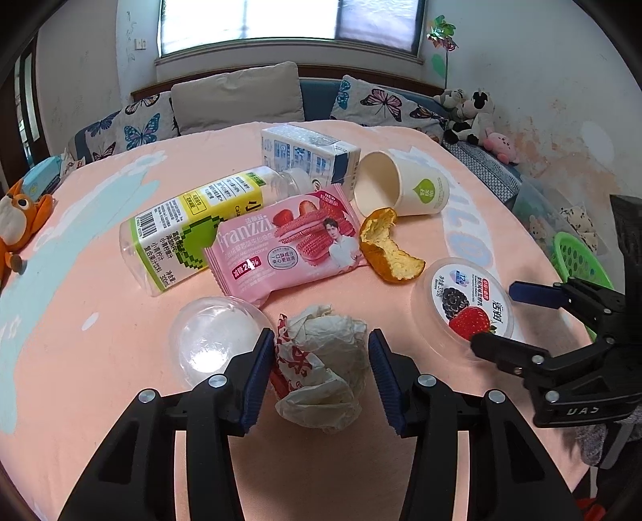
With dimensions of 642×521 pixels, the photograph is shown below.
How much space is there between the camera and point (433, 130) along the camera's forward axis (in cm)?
101.7

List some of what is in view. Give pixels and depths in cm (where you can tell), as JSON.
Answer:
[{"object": "crumpled paper wrapper", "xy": [321, 365], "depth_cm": 9.6}, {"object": "milk carton", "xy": [309, 154], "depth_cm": 21.1}, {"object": "pink cloth-covered table", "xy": [100, 305]}, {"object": "clear dome lid", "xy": [213, 337]}, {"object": "bitten bun", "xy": [387, 249]}, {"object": "paper cup", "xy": [401, 188], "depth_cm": 18.9}]

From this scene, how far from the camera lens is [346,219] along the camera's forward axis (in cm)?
19.5

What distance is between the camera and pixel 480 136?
3.009ft

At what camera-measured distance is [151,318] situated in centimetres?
15.0

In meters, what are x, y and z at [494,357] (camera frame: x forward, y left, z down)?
(0.115, -0.104, 0.051)

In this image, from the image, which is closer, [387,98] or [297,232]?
[297,232]

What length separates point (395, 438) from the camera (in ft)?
0.369

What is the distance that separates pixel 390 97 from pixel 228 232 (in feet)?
3.908

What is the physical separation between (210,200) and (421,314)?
0.169 m

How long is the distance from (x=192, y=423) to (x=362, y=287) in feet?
0.491

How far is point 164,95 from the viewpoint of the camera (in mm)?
754

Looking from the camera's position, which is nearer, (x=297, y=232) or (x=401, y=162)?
(x=297, y=232)

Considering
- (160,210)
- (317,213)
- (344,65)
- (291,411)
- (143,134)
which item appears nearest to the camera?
(291,411)

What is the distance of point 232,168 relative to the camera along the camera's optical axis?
0.302m

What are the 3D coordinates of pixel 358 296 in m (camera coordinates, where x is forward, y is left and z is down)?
(0.178, -0.028, 0.017)

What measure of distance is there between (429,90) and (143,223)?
1802mm

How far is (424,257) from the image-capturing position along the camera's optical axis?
213mm
